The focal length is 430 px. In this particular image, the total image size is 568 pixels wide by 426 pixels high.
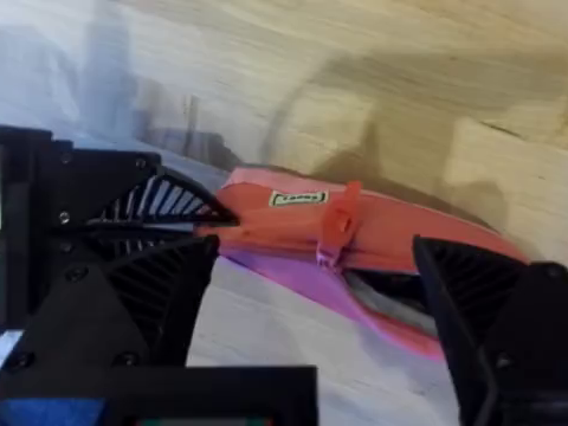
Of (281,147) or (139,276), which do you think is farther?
(281,147)

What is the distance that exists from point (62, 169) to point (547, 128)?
298mm

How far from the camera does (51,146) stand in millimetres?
225

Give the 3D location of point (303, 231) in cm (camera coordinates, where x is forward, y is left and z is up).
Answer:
(23.8, -1.1, -1.0)

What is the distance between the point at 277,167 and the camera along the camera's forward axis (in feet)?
1.059

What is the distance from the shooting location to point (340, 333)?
342 mm

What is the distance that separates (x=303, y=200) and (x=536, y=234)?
17.4 cm

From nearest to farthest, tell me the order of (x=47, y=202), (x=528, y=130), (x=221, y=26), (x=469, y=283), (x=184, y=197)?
(x=469, y=283), (x=47, y=202), (x=184, y=197), (x=528, y=130), (x=221, y=26)

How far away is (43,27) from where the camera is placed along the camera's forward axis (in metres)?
0.334

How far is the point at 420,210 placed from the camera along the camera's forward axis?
0.252 metres

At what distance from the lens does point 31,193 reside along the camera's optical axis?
21.7 centimetres

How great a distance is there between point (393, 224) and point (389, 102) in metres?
0.106

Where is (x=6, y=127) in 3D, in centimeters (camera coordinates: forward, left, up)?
(22.0, 13.5, 4.2)

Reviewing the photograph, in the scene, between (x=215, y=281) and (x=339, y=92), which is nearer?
(x=339, y=92)

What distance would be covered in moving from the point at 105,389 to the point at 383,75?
0.855 ft

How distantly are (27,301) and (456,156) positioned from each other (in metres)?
0.270

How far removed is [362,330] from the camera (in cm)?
33.8

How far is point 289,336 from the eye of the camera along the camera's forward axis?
0.350m

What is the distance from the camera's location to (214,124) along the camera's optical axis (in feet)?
1.067

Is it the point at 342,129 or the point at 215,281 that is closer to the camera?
the point at 342,129

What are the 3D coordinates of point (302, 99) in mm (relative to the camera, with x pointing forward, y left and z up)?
(310, -13, 81)

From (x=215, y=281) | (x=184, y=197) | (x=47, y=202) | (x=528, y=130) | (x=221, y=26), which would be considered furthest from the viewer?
(x=215, y=281)

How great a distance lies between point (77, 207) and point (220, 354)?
0.191 meters
